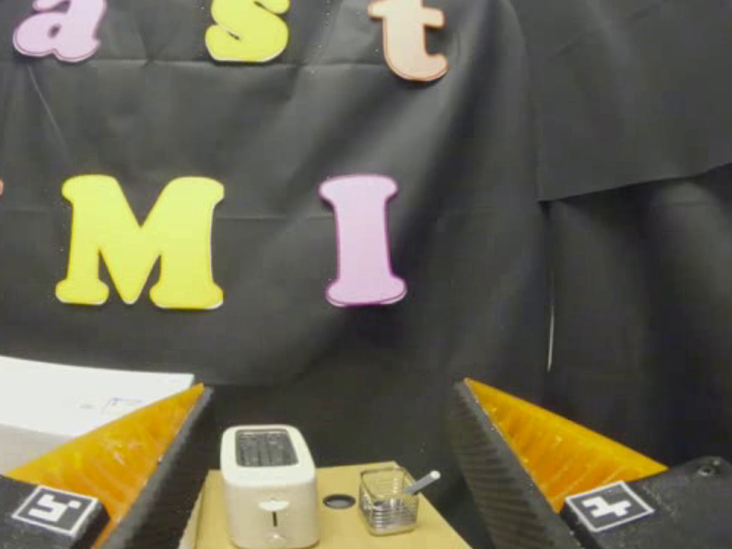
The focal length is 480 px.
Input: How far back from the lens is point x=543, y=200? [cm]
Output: Around 106.1 centimetres
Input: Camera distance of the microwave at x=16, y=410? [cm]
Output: Around 48.8 centimetres
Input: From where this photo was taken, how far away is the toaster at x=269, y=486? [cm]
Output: Around 54.6 centimetres
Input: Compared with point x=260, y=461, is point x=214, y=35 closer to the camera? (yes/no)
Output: No
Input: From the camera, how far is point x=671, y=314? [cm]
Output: Around 72.3 centimetres
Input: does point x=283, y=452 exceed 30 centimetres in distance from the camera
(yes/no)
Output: Yes
